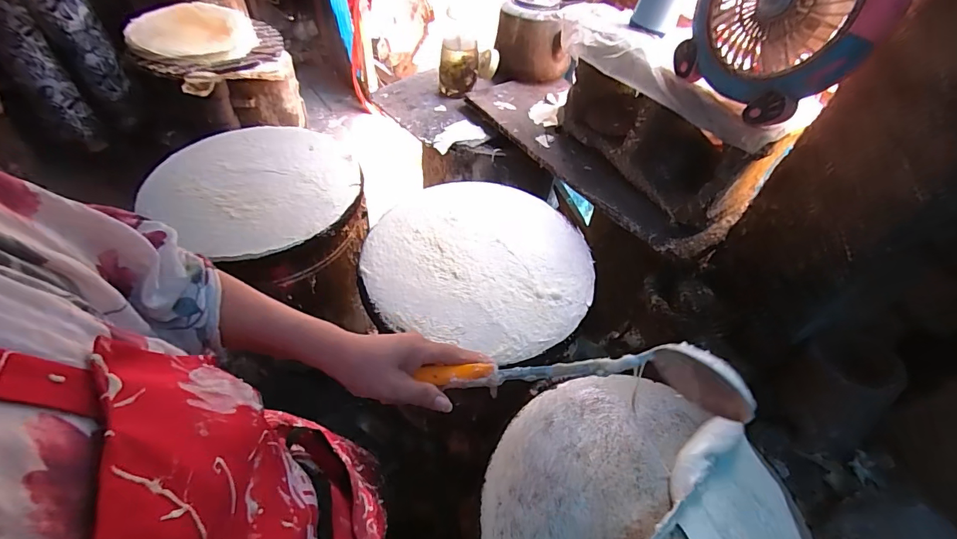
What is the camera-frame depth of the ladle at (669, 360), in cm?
40.2
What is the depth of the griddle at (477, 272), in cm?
70.4
